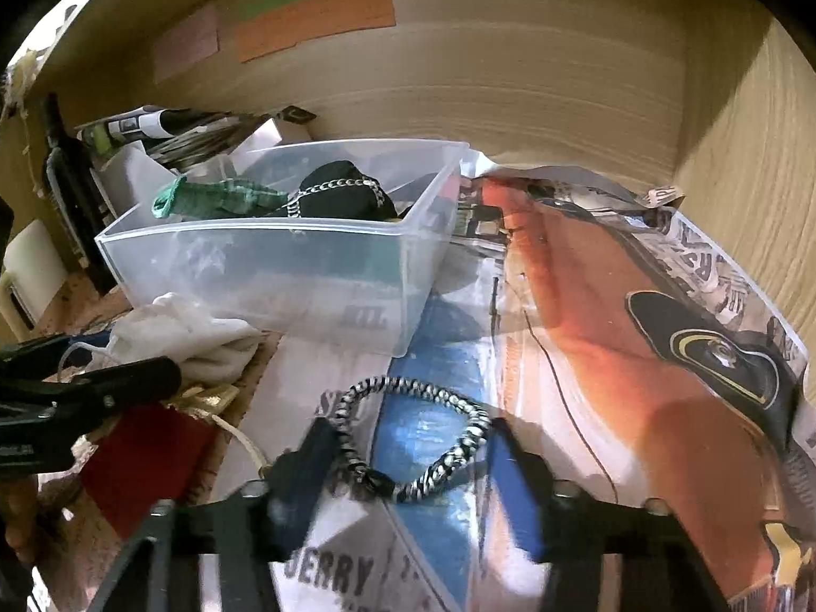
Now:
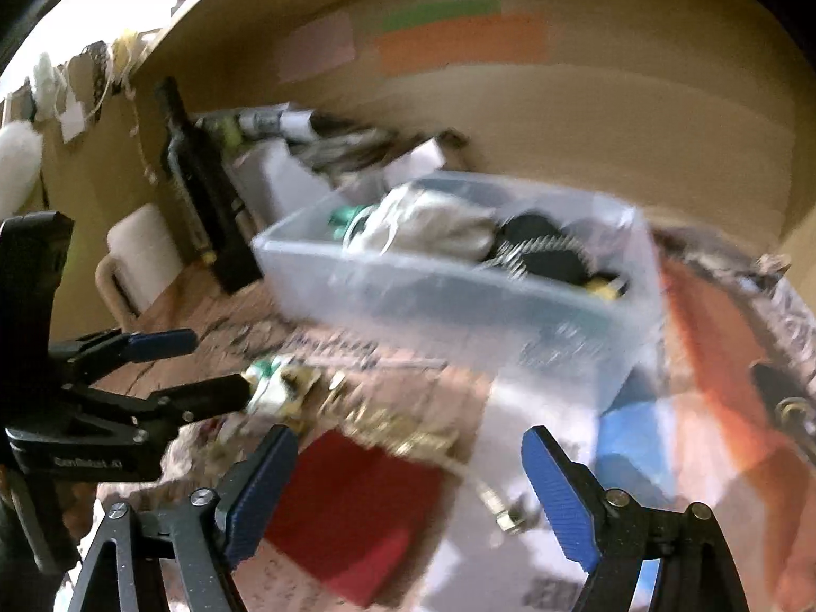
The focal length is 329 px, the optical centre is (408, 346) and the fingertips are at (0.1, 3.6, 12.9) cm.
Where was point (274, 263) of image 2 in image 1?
[113, 251]
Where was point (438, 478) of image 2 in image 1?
[214, 437]
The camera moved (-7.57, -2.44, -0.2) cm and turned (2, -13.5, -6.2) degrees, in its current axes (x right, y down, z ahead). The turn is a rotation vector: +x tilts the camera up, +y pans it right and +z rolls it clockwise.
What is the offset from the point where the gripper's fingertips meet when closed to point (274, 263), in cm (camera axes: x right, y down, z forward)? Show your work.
In image 1: (113, 251)
Lens distortion: too large to triangulate
Depth ≈ 21.5 cm
Right of the camera ≈ -9.5 cm
Down from the camera ≈ -6.0 cm
From the fingertips = (right, down, depth) − fingertips = (-9.5, -6.0, 21.5) − (0.1, 3.6, 12.9) = (-9.6, -9.6, 8.6) cm
Would closing now pinch that exact spot? no
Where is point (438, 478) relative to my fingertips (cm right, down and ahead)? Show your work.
In image 1: (214, 437)
Lens distortion: too large to triangulate
Depth ≈ 14.0 cm
Right of the camera ≈ 1.4 cm
Down from the camera ≈ 6.0 cm
From the fingertips = (right, down, depth) − fingertips = (1.4, 6.0, 14.0) − (0.1, 3.6, 12.9) = (1.3, 2.4, 1.1) cm
Would closing now pinch that exact spot? no
